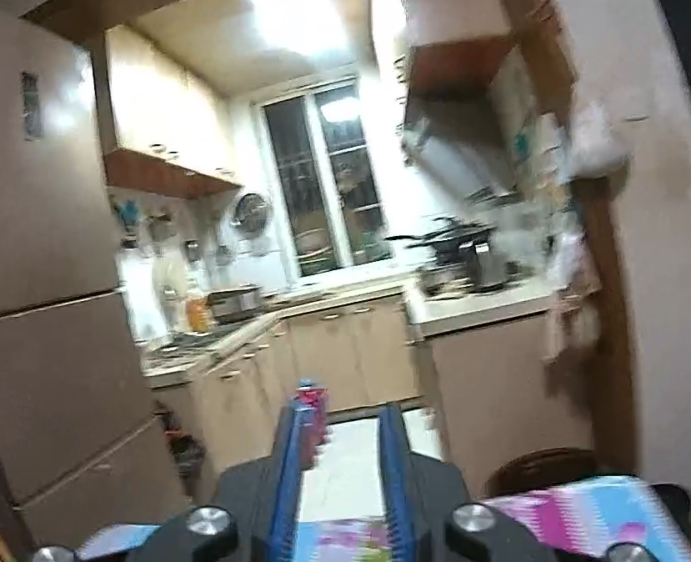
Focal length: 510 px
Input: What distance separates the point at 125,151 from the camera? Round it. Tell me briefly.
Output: Roughly 187 cm.
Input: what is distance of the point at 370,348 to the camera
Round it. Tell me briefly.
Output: Approximately 307 cm.
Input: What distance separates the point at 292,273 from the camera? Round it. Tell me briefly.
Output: That's 360 cm.
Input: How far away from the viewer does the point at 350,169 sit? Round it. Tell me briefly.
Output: Estimated at 359 cm.
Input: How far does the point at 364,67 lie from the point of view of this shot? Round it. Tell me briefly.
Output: The camera is 342 cm from the point at 364,67.
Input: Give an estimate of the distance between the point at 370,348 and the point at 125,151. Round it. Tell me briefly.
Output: The distance is about 183 cm.
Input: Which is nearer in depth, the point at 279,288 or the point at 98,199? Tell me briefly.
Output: The point at 98,199 is closest.
